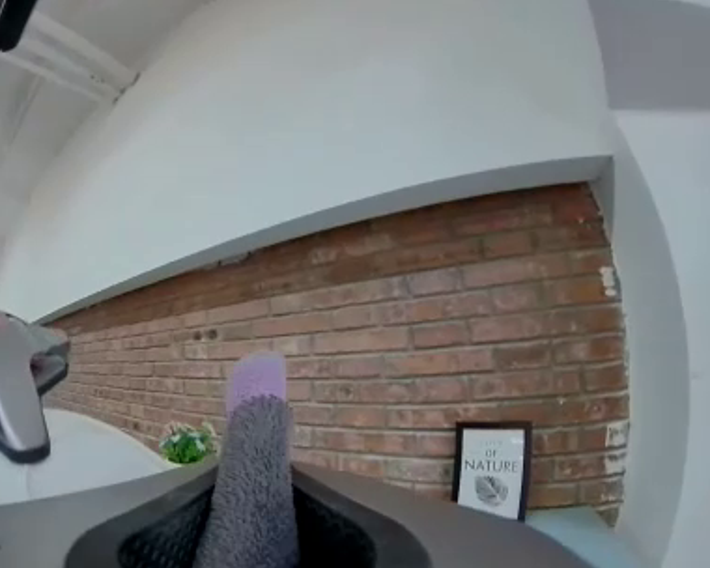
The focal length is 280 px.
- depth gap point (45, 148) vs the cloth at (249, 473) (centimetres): 142.8
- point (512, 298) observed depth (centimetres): 62.3
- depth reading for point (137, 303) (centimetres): 96.4
